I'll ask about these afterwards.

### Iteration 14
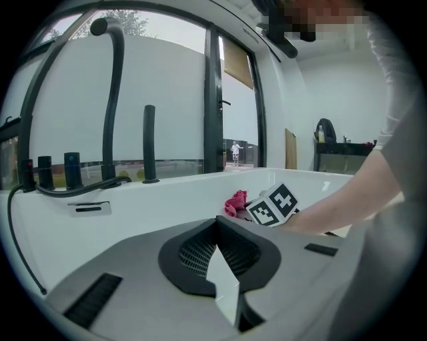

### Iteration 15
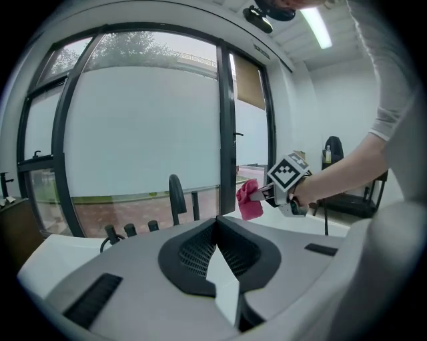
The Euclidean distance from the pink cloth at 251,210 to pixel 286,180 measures 171mm.
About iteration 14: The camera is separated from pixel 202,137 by 821mm.
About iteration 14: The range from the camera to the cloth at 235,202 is 304mm.
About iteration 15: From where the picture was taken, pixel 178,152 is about 840mm away.
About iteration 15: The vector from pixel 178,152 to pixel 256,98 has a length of 1307mm.
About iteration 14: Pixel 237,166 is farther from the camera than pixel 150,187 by 908mm.
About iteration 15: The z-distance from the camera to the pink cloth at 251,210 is 320mm.
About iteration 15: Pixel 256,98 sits 1191mm from the camera.
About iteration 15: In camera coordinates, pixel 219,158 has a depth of 1036mm.
